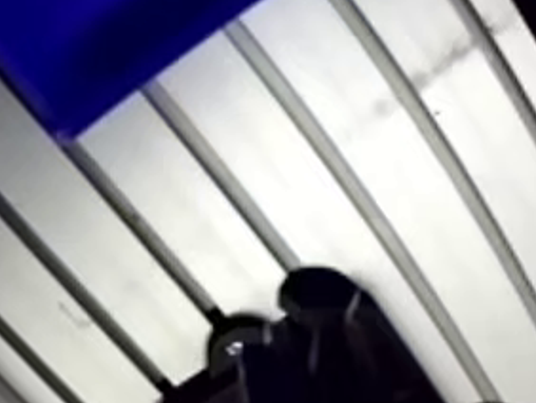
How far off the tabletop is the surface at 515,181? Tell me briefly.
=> Relative to the tabletop, the height of the surface at 515,181 is 0.0 cm.
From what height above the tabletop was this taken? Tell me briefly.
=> The lens's height over the tabletop is 35.4 cm.
